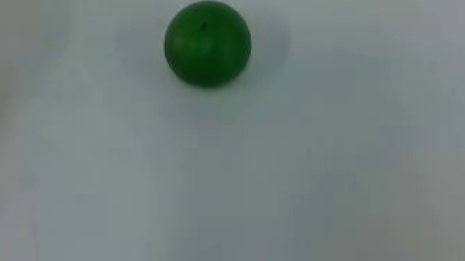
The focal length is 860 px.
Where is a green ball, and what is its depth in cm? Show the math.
Pixel: (207, 45)
Endpoints: (207, 0), (207, 88)
Span in pixels = 88 - 0 = 88 px
True span: about 4.4 cm
Depth = focal length * true span / span in pixels = 860 * 4.4 / 88 = 43.0 cm
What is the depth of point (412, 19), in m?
0.463
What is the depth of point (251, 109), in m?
0.443
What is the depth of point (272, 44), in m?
0.460
